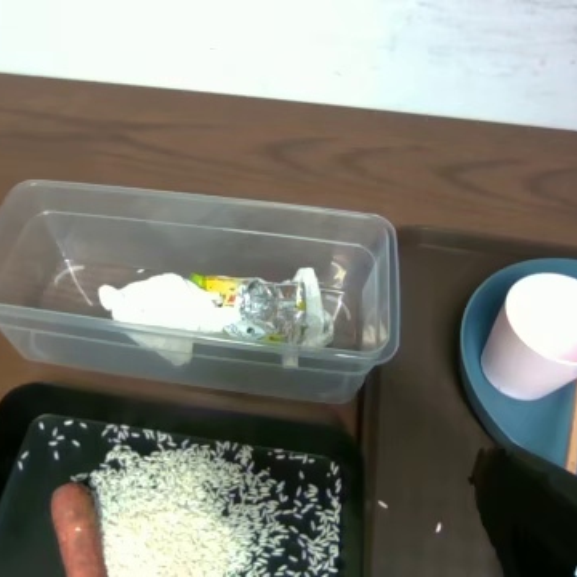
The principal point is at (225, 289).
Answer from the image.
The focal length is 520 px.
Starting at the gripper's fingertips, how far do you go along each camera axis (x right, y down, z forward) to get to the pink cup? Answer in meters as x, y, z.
(0.247, 0.001, 0.292)

